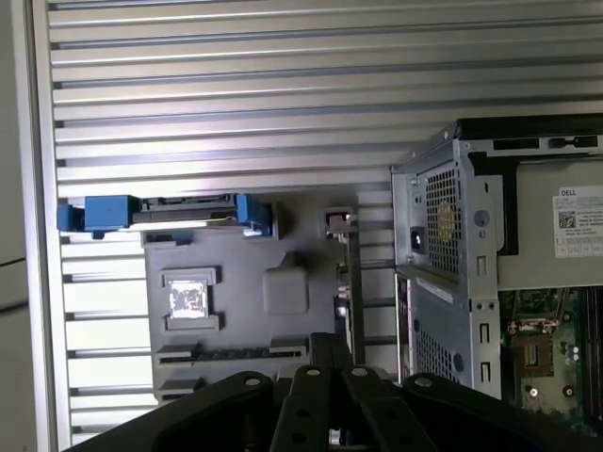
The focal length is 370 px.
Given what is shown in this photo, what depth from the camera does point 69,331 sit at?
0.382 m

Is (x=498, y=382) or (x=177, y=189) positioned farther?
(x=177, y=189)

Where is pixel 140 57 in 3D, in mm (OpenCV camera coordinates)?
(-165, -176, 378)

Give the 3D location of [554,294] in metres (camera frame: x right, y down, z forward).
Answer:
(0.245, 0.063, 0.358)

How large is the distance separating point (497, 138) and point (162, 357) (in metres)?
0.332

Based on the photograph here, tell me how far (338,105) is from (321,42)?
0.218 feet

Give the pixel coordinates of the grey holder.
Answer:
(240,250)

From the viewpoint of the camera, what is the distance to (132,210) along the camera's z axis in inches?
8.86

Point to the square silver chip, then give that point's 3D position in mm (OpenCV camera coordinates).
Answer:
(189, 299), at (-109, 68, 362)

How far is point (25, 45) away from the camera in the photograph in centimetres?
37.5

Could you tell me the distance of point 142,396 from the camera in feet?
1.256

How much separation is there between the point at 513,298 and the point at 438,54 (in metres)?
0.253

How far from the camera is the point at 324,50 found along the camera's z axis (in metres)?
0.376

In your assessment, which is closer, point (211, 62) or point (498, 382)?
point (498, 382)

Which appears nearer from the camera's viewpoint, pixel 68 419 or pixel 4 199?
pixel 68 419

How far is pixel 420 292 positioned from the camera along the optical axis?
0.962ft

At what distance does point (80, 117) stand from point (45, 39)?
0.086 m

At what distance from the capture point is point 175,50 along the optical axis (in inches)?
14.86

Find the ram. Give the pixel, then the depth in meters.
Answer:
[231,353], 0.368 meters

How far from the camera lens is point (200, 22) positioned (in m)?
0.376
